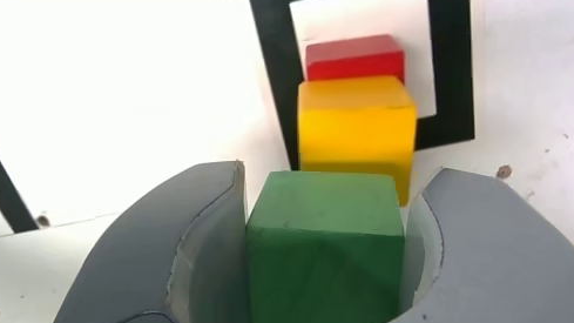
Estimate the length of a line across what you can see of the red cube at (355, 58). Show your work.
Physical span ≈ 4.1 cm
Edges: (305, 58), (404, 58)
Span in pixels = 404 − 305 = 99 px
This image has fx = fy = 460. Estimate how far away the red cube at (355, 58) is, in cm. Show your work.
Depth = focal length × physical span / span in pixels = 460 × 4.1 / 99 = 19.1 cm
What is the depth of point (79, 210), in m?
0.29
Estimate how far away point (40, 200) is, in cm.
28.9
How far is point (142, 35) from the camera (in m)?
0.23
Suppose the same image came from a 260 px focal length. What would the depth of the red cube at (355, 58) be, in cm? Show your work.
Depth = focal length × physical span / span in pixels = 260 × 4.1 / 99 = 10.8 cm
